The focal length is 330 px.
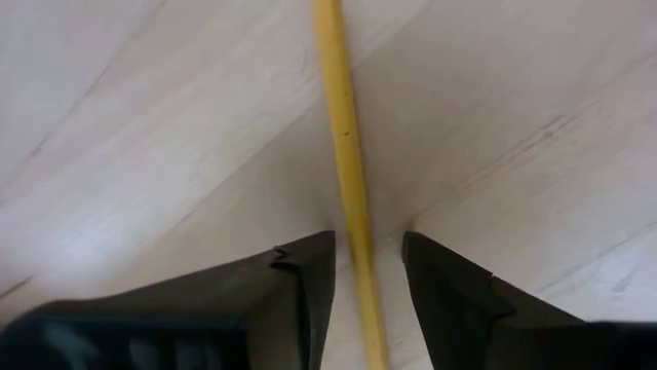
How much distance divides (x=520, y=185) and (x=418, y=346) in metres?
0.06

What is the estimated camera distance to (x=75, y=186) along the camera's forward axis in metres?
0.10

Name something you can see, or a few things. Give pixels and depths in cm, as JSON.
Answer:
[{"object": "thin yellow pencil", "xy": [344, 134], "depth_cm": 9.1}]

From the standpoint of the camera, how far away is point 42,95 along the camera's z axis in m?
0.09

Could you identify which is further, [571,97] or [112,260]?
[112,260]

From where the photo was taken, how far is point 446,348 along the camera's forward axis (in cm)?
7.6

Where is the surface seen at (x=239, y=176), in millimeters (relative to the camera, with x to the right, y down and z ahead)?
(-27, -4, 98)

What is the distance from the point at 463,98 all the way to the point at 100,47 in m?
0.10

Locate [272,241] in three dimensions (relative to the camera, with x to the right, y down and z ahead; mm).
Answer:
(-18, 16, 104)

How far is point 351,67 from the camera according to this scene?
8.6 centimetres

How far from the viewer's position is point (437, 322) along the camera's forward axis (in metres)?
0.08

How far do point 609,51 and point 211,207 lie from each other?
0.11 metres

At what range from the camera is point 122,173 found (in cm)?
10.0

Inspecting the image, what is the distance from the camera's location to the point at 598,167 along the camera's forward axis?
9.1 cm

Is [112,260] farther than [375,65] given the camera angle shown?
Yes

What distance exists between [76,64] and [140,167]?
0.104ft

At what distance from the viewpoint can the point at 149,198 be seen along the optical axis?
4.00 inches
